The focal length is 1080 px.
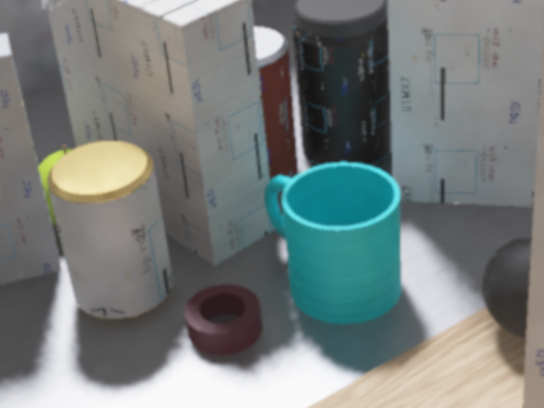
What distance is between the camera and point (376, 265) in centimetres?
73.2

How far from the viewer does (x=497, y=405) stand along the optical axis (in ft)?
2.23

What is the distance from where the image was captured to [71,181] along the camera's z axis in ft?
2.38

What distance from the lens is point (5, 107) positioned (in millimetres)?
740

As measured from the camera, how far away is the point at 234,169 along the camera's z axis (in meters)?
0.79

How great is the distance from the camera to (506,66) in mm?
782

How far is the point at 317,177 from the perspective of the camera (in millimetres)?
772

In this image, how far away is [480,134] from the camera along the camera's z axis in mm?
818
